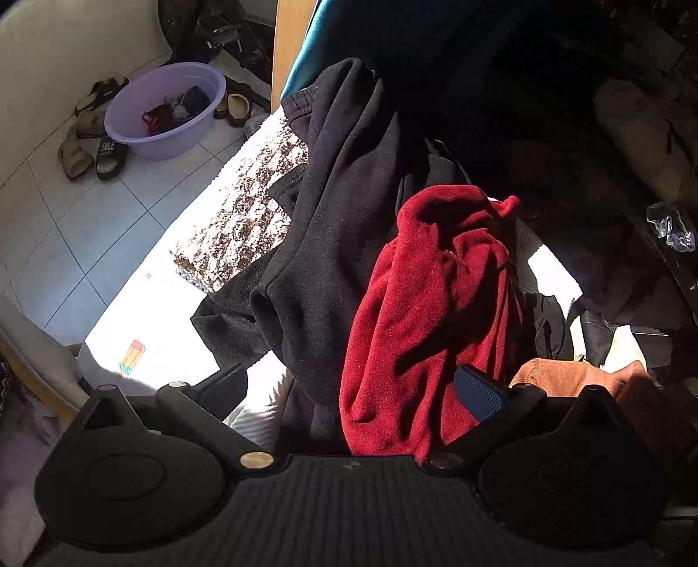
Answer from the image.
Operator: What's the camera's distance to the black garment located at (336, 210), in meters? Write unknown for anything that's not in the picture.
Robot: 0.278 m
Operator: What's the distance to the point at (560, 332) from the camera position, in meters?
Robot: 0.399 m
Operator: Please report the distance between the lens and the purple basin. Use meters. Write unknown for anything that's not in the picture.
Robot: 0.954 m
